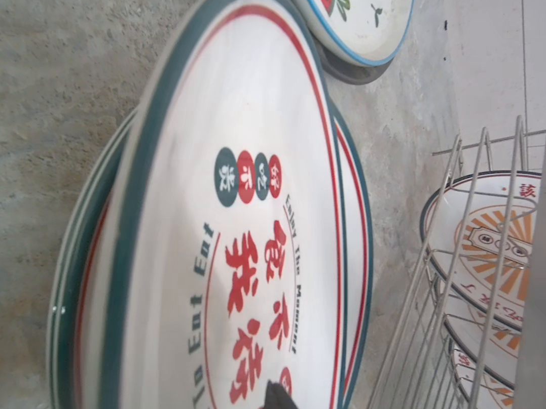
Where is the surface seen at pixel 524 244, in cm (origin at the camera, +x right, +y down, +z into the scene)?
(22.3, 3.5, 35.8)

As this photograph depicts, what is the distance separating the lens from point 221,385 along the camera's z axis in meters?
0.107

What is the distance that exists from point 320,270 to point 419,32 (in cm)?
32.0

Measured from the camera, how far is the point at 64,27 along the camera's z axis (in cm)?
10.4

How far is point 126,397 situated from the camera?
2.30 inches

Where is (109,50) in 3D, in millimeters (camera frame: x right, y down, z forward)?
(-61, -54, 118)

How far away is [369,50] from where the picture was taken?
0.239 metres

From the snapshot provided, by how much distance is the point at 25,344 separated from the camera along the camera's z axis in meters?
0.096

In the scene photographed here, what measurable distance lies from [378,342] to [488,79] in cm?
41.3

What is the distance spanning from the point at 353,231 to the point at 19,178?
184 millimetres

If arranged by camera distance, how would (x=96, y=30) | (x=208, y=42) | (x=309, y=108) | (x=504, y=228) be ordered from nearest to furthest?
(x=208, y=42)
(x=96, y=30)
(x=309, y=108)
(x=504, y=228)

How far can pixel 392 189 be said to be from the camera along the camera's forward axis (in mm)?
354

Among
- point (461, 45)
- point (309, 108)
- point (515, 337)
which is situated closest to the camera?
point (309, 108)

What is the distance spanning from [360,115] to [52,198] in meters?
0.246

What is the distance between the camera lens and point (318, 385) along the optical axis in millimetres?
194

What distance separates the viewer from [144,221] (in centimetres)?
6.1

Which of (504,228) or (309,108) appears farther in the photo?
(504,228)

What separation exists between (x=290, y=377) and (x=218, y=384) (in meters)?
0.067

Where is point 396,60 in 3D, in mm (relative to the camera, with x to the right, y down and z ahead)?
(113, -129, 354)

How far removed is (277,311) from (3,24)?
0.143 m

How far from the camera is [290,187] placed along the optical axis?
16.5 centimetres

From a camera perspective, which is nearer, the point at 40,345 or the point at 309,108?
the point at 40,345

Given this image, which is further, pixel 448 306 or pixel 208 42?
pixel 448 306
